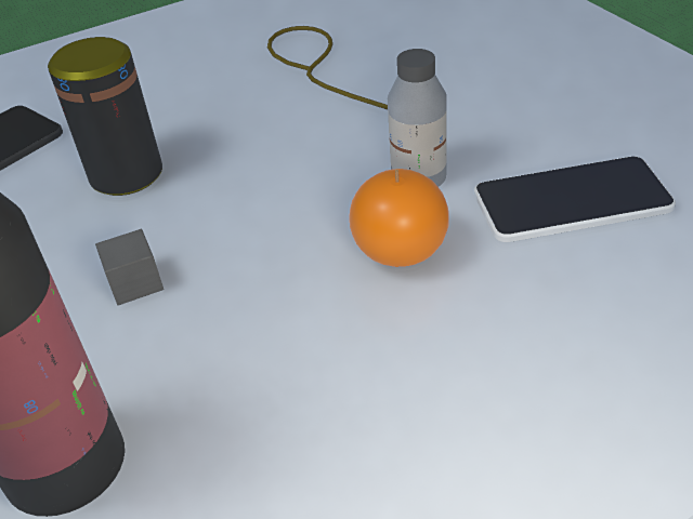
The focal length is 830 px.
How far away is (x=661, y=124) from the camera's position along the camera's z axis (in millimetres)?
751

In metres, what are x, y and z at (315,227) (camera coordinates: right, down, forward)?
(-0.025, -0.026, 0.682)

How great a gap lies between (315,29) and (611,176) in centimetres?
39.8

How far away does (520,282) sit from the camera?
61.6 centimetres

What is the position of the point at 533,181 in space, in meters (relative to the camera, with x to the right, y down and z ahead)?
(0.157, -0.066, 0.691)

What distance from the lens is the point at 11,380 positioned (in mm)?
424

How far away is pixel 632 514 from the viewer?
47.2 centimetres

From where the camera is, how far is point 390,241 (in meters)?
0.597

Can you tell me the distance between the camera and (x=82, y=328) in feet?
2.027

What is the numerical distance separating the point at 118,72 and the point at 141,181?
0.103 meters

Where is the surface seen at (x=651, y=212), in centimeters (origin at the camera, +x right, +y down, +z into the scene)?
(24.3, -3.8, 65.4)

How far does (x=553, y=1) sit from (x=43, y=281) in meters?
0.719

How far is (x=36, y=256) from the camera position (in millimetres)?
418

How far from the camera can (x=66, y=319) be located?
45.2cm

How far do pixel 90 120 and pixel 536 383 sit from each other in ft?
1.335

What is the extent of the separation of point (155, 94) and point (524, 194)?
0.403 meters

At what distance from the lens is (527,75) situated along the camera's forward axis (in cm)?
83.1
